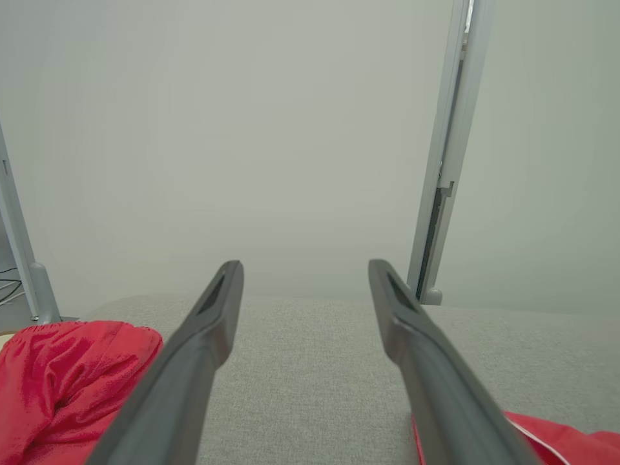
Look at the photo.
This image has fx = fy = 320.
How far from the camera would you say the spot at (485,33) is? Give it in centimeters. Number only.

60.1

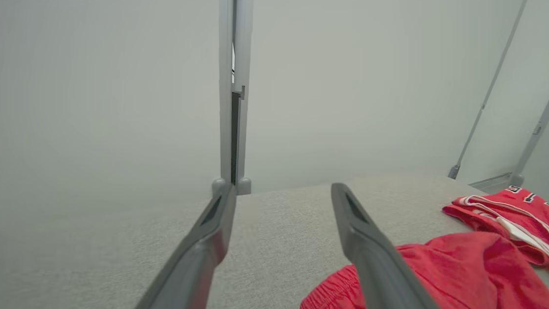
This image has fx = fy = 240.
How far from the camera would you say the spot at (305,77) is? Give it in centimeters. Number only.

67.7

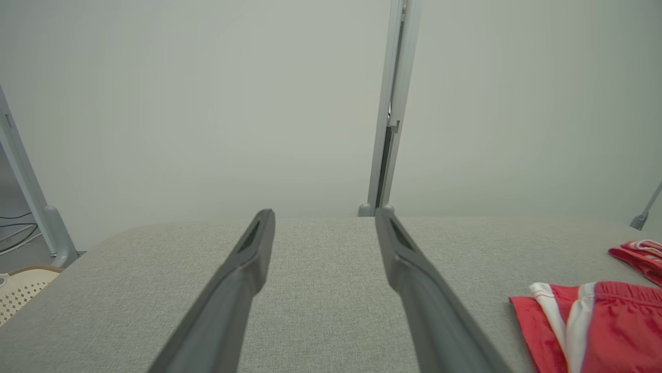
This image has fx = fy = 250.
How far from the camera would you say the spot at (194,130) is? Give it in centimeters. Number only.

66.6

